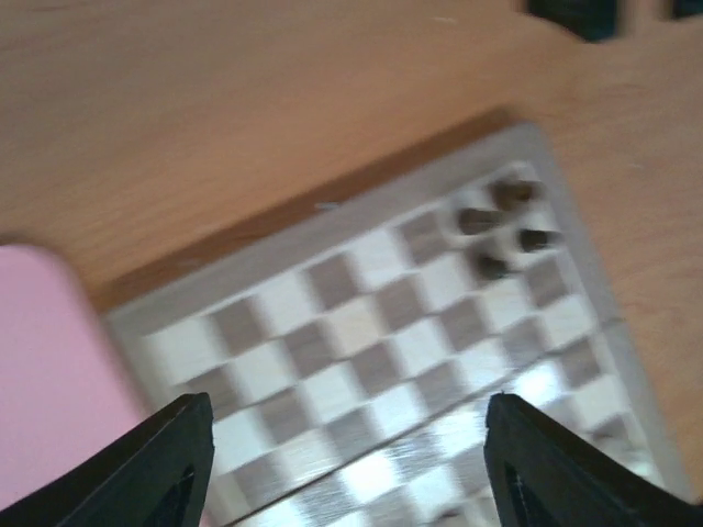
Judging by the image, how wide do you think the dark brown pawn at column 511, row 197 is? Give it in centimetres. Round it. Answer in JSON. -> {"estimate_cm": 2}
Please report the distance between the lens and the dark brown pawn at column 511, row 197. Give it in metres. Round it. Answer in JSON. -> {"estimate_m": 0.27}
